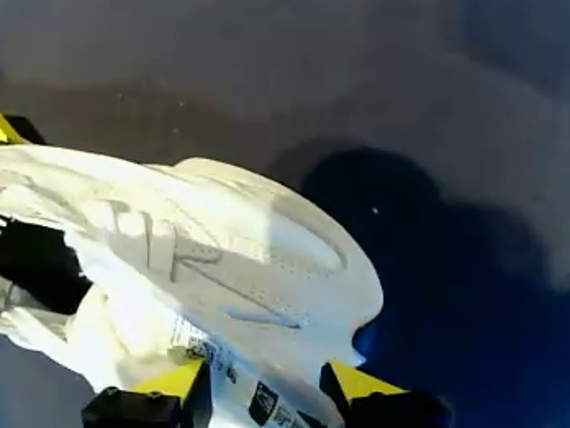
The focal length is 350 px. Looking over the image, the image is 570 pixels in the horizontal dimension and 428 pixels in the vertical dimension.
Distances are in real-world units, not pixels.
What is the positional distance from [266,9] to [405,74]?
85 millimetres

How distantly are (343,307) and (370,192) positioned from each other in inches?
2.85

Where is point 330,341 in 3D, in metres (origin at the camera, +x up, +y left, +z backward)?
(-0.042, -0.015, -0.109)

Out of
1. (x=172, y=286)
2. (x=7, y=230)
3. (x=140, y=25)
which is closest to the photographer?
(x=172, y=286)

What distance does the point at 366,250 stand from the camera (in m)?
0.17

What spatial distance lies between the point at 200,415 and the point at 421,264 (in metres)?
0.13

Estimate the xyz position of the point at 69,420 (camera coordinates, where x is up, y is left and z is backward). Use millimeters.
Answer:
(-158, 166, -192)

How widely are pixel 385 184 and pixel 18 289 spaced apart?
0.21 metres

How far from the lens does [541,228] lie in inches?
6.25

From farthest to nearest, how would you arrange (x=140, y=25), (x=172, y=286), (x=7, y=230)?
(x=140, y=25), (x=7, y=230), (x=172, y=286)

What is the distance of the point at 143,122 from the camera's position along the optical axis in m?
0.18

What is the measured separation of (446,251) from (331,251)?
0.266 ft

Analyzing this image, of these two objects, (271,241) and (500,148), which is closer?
(271,241)

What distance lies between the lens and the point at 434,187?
6.50 inches

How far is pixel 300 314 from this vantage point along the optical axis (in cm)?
11.0

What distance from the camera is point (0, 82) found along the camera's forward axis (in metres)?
0.19

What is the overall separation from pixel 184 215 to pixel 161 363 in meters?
0.05

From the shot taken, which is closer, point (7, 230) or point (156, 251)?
point (156, 251)

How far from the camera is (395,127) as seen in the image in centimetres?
16.6

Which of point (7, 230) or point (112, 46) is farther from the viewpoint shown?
point (112, 46)

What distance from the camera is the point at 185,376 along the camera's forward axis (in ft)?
0.30

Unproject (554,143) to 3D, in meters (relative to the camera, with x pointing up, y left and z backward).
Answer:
(0.045, -0.161, -0.156)

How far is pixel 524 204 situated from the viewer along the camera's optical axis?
160 millimetres
